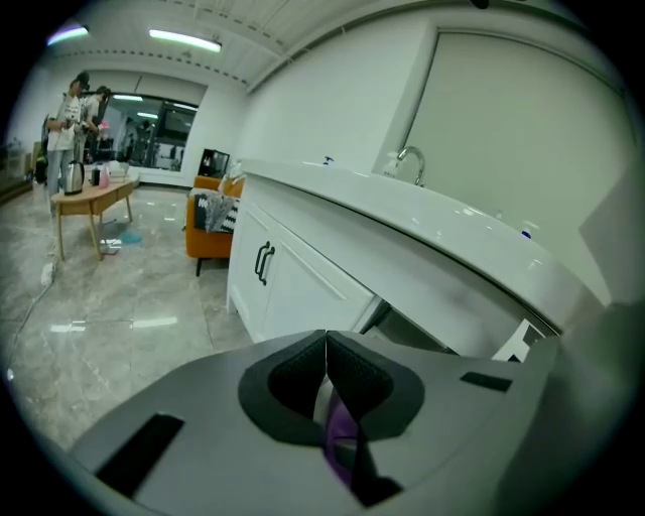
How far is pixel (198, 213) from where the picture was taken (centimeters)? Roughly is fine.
70
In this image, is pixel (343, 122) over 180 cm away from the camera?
no
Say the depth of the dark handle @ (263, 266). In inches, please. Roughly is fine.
16
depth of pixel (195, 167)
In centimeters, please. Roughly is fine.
252
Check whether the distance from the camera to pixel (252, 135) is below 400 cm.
yes
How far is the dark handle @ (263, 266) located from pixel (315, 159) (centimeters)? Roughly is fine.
87
